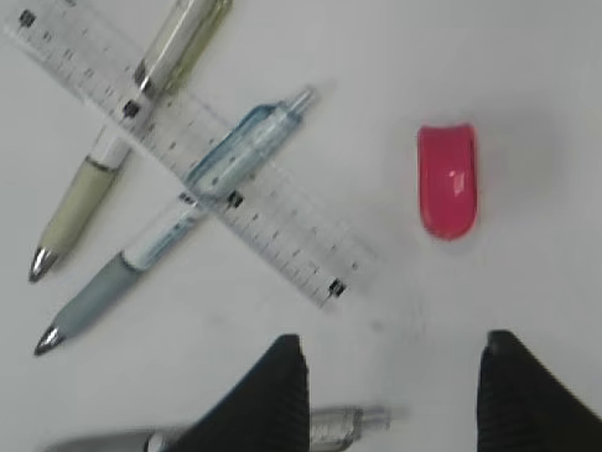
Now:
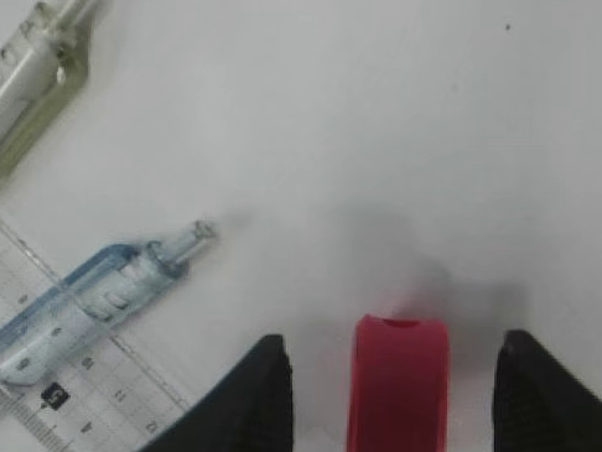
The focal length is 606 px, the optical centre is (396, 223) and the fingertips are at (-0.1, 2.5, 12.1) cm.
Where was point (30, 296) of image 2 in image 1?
[215, 139]
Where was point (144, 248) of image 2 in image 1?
[277, 105]
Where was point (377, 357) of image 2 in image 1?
[431, 145]
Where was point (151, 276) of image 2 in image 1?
[284, 121]
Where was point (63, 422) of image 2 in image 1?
[241, 215]
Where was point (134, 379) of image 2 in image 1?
[281, 185]
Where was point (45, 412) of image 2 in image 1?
[230, 210]
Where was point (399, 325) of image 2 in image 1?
[443, 128]
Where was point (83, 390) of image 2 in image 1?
[251, 193]
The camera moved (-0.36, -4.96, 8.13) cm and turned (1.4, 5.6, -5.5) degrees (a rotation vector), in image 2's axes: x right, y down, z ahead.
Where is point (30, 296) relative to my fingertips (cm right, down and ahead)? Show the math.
Match in image 1: (215, 139)
Lens distortion: small
With the camera's turn undone = (215, 139) rotated by (-1.4, -5.6, 5.5) degrees = (158, 131)
Disparity in y = 131 - 296 = -165 px
Pixels from centre = 131 - 223 = -92 px
Depth = (focal length · move down - pixels from centre · move ahead) / disparity = (606 · (-4.96) - (-92) · 8.13) / (-165) = (-3005.76 - (-747.96)) / (-165) = -2257.8 / (-165) = 13.7 cm
Right of the camera = (x - centre x) · depth / focal length = (30 - 396) · 13.7 / 606 = -8.3 cm
Down from the camera = (y - centre y) · depth / focal length = (296 - 223) · 13.7 / 606 = 1.7 cm
From the fingertips = (right, down, depth) - fingertips = (-8.3, 1.7, 13.7) - (-0.1, 2.5, 12.1) = (-8.2, -0.8, 1.6) cm
Would closing now pinch that exact spot? no
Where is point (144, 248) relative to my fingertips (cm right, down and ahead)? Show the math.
Match in image 1: (277, 105)
Lens distortion: small
With the camera's turn undone = (277, 105) rotated by (-1.4, -5.6, 5.5) degrees = (226, 104)
Disparity in y = 104 - 248 = -144 px
Pixels from centre = 104 - 223 = -119 px
Depth = (focal length · move down - pixels from centre · move ahead) / disparity = (606 · (-4.96) - (-119) · 8.13) / (-144) = (-3005.76 - (-967.47)) / (-144) = -2038.29 / (-144) = 14.2 cm
Right of the camera = (x - centre x) · depth / focal length = (144 - 396) · 14.2 / 606 = -5.9 cm
Down from the camera = (y - centre y) · depth / focal length = (248 - 223) · 14.2 / 606 = 0.6 cm
From the fingertips = (right, down, depth) - fingertips = (-5.9, 0.6, 14.2) - (-0.1, 2.5, 12.1) = (-5.8, -1.9, 2.1) cm
Would closing now pinch that exact spot? no
